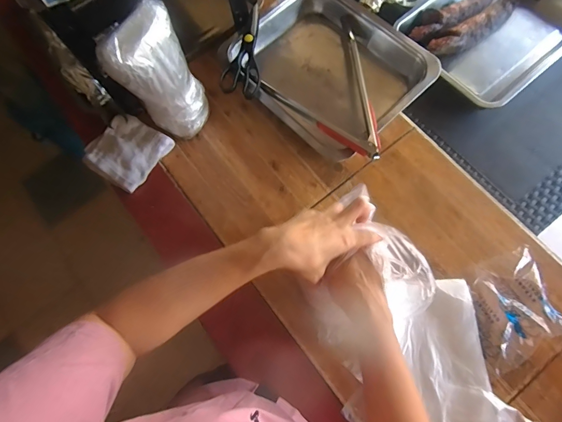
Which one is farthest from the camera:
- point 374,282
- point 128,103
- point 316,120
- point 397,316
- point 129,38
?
point 128,103

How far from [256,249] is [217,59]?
17.76 inches

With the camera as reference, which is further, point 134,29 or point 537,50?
point 537,50

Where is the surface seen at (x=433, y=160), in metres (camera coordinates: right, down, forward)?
(0.265, -0.087, 0.599)

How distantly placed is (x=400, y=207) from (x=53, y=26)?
0.567 metres

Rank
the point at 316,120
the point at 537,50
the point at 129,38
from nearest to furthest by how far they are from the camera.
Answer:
the point at 129,38 < the point at 316,120 < the point at 537,50

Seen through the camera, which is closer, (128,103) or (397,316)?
(397,316)

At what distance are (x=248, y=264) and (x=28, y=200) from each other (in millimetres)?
1774

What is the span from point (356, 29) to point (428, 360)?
1.984ft

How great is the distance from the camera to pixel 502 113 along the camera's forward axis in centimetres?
70.2

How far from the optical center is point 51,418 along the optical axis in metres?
0.255

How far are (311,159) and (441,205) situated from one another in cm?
23.3

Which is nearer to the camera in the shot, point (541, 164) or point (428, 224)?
point (428, 224)

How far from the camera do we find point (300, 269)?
0.376m

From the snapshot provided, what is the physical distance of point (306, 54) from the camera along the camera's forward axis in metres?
0.693

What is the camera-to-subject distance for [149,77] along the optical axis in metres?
0.492

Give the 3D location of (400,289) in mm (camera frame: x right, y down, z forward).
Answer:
(180, 118, 520)

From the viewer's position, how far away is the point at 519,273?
1.660 ft

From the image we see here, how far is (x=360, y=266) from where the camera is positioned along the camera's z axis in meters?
0.418

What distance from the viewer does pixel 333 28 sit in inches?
28.04

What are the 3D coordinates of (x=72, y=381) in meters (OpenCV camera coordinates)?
(-0.166, 0.136, 0.281)

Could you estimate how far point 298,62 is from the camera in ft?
2.251

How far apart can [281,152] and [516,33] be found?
2.027 ft
